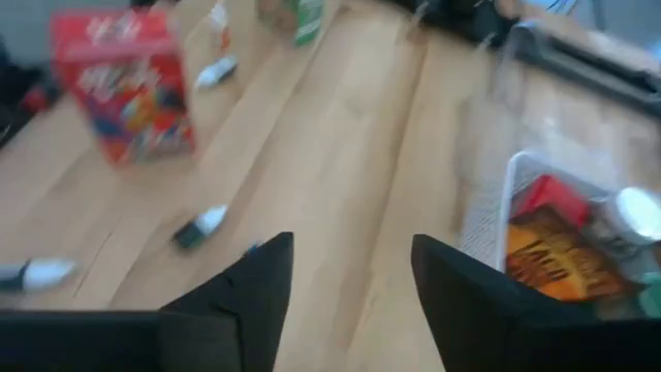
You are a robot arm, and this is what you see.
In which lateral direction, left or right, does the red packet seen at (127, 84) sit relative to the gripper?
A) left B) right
A)
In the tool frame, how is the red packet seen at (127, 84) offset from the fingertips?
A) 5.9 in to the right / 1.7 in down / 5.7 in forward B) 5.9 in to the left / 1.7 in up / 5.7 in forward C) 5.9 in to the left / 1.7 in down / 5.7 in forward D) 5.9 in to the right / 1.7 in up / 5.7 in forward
B)
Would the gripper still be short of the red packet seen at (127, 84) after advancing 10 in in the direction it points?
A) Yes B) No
B)
